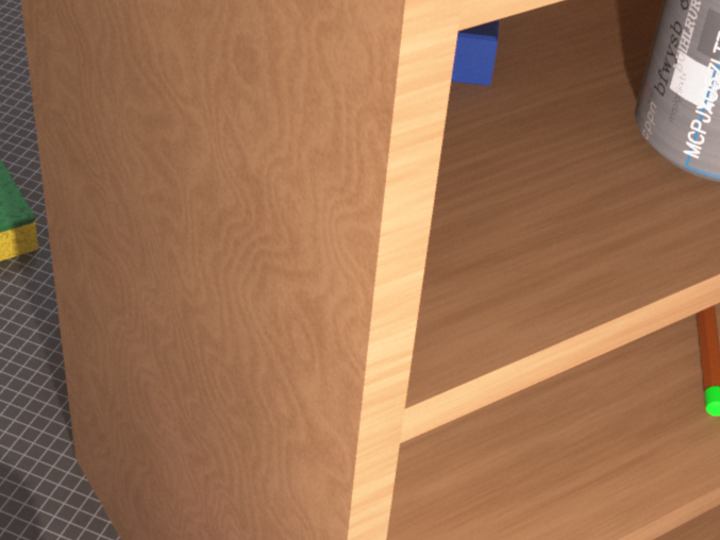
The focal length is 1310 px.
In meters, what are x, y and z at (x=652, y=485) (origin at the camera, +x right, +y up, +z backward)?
(0.122, -0.090, -0.551)

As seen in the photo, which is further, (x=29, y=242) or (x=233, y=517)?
(x=29, y=242)

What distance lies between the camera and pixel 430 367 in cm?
39.3

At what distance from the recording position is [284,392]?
41.6 cm

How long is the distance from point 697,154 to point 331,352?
6.53 inches

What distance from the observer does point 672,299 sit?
1.400ft

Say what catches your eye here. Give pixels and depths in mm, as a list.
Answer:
- pencil (712, 363): 594 mm

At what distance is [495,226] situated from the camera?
0.443 m

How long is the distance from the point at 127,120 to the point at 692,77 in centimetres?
19.8

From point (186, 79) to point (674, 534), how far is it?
43.1 cm

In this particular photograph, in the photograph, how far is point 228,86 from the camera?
0.376 meters

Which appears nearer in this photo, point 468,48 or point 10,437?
point 468,48

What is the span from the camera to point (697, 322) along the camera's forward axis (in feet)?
2.049

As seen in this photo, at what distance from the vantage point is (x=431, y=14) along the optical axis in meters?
0.284

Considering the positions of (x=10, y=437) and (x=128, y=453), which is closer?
(x=128, y=453)

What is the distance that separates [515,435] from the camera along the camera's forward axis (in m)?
0.565

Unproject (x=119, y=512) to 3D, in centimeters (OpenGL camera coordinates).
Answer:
(-12.6, -12.7, -68.3)

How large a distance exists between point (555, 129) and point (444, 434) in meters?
0.149
